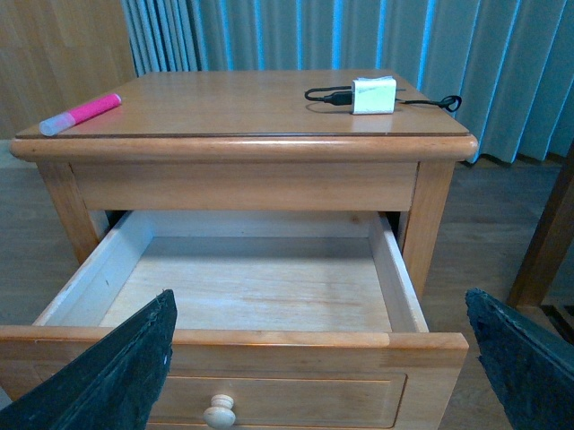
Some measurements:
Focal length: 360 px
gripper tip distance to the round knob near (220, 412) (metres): 0.223
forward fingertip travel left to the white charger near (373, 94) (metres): 0.348
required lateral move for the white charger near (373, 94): right
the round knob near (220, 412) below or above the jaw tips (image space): below
